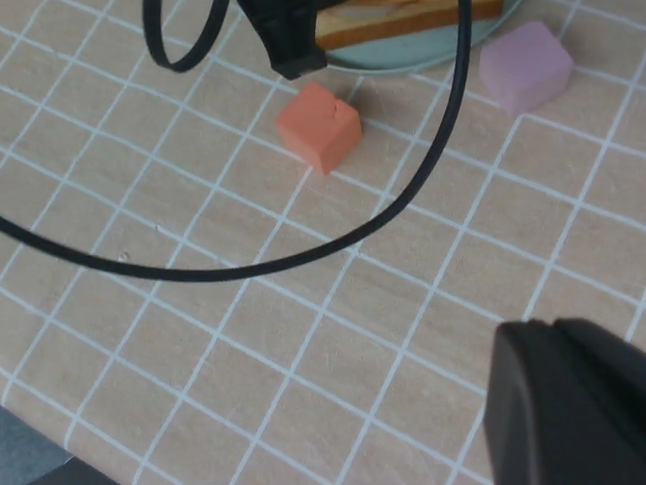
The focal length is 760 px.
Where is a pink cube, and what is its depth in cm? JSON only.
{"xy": [525, 63], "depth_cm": 43.2}
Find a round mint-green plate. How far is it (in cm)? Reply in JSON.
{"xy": [409, 52], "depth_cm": 48.8}
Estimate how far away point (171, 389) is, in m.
0.447
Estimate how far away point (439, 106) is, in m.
0.473
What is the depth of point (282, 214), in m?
0.472
